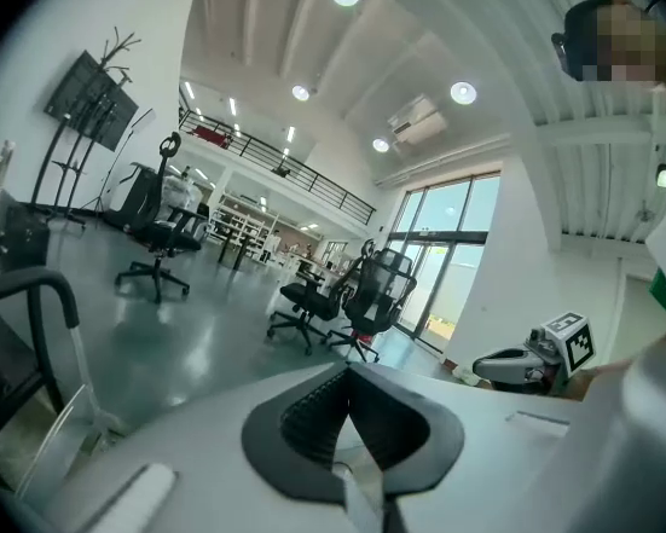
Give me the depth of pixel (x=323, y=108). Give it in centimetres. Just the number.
520.2
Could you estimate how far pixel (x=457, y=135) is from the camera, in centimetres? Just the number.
354.7
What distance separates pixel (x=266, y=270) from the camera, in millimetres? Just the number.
4699
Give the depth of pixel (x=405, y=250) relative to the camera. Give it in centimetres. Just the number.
516.3
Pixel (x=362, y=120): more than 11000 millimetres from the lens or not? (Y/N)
N
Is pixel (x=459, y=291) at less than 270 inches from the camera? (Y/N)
Y
